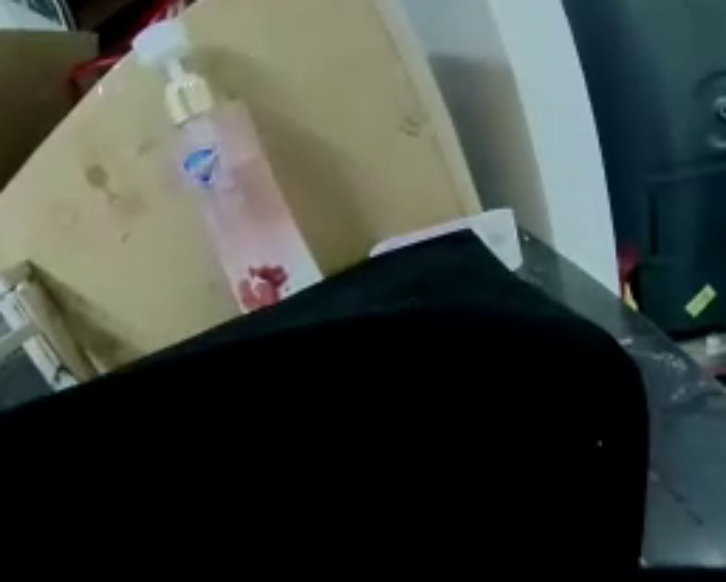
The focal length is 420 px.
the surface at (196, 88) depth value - 28.1cm.
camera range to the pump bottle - 29.2cm.
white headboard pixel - White headboard not visible.
